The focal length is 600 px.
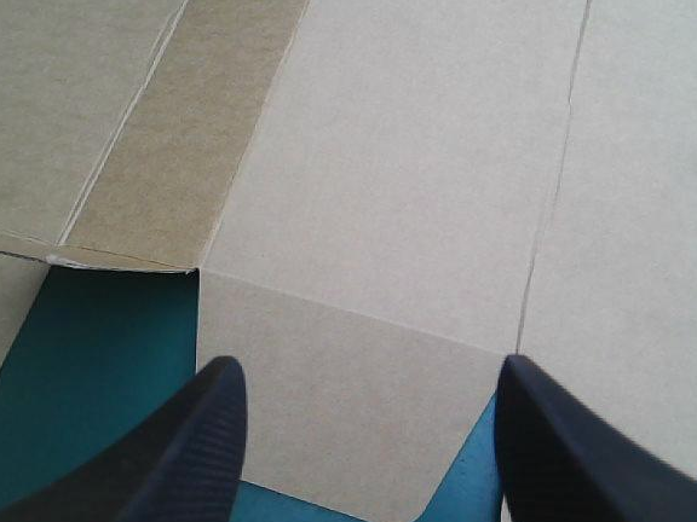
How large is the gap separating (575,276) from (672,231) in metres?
0.063

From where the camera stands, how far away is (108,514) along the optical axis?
7.0 centimetres

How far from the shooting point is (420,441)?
0.311 meters

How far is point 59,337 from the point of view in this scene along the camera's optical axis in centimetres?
34.6

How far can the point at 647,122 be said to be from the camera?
0.367m

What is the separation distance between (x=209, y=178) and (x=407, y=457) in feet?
0.664

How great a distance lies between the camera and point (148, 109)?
397 mm

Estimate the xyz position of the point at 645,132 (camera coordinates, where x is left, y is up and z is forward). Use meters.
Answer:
(-0.182, 0.079, 0.364)

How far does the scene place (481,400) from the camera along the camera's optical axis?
0.316m

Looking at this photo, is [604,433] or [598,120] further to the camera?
[598,120]

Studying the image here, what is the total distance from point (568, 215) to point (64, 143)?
0.319 metres

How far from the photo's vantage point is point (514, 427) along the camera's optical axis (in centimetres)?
10.7

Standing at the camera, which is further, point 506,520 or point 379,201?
point 379,201

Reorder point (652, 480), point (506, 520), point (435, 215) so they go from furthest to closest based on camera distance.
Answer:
point (435, 215) → point (506, 520) → point (652, 480)

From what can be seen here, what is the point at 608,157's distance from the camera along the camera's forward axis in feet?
1.182

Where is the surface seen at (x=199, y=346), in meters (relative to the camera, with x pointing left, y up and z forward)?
(0.083, -0.047, 0.337)

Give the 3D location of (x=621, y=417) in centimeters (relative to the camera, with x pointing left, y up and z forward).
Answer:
(-13.9, -8.0, 30.8)

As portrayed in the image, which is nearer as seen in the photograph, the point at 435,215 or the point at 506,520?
the point at 506,520

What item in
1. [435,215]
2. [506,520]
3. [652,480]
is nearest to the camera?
[652,480]

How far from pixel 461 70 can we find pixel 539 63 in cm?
5.1

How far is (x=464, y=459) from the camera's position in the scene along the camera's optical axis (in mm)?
307

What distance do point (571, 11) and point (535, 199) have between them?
14.7 cm

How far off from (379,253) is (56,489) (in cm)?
27.9
